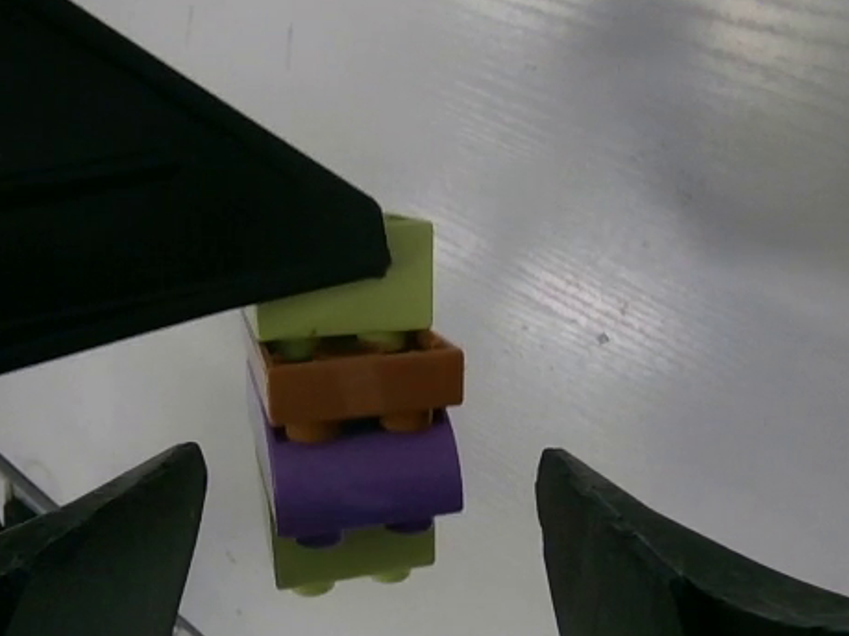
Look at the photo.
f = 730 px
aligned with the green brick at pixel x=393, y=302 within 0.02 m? No.
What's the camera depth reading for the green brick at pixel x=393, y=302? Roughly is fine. Approx. 0.12 m.
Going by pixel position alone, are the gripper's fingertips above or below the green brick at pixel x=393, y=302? Below.
